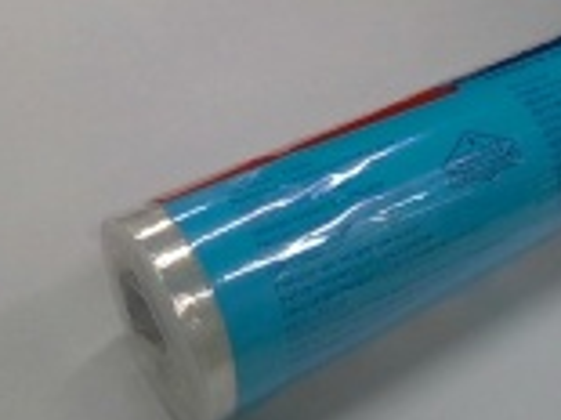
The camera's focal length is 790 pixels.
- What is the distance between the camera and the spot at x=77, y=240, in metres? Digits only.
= 0.263
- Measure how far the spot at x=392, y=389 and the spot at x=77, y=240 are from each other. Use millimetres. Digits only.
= 113
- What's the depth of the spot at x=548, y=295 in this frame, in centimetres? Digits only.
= 25.3
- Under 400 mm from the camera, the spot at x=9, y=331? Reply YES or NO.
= YES
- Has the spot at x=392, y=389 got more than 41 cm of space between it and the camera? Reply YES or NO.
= NO
